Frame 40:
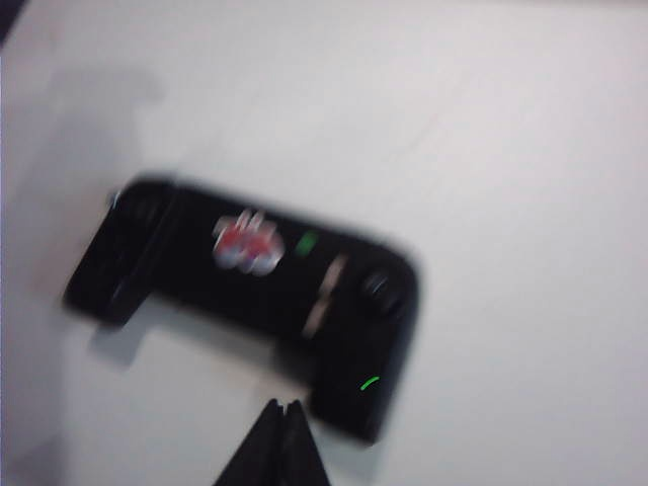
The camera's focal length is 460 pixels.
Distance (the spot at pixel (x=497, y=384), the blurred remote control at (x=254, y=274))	15.1 cm
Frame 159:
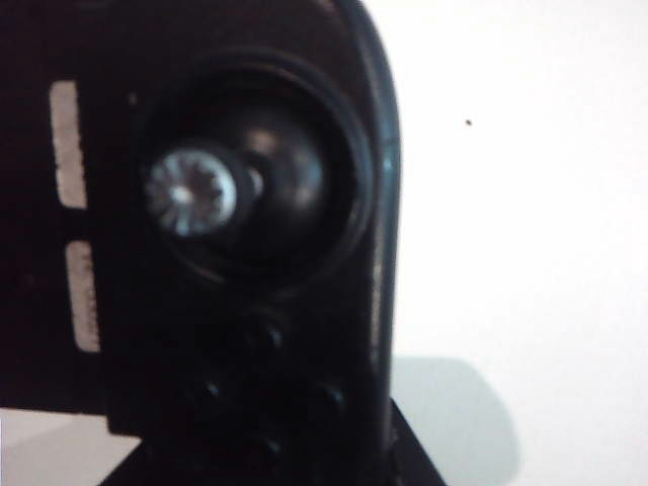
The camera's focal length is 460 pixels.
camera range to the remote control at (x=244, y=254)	6.9 cm
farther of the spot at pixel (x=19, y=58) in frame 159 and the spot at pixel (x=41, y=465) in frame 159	the spot at pixel (x=41, y=465) in frame 159
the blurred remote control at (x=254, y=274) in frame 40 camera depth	27.9 cm
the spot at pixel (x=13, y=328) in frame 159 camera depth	8.2 cm
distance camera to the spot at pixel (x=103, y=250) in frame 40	30.7 cm
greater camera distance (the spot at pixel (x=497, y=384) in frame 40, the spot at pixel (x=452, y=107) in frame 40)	the spot at pixel (x=452, y=107) in frame 40
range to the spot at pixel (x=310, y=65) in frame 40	34.3 cm
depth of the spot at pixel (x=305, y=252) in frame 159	6.9 cm
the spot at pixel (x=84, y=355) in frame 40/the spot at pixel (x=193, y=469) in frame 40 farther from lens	the spot at pixel (x=84, y=355) in frame 40
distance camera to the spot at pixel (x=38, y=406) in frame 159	8.5 cm
